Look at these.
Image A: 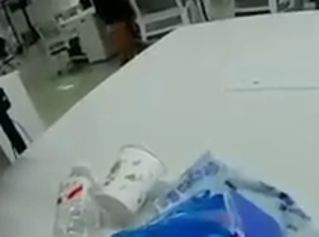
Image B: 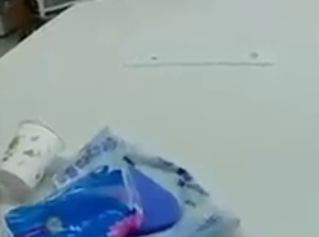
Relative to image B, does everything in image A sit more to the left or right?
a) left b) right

b) right

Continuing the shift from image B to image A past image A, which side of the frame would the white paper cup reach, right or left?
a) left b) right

b) right

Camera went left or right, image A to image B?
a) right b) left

a) right

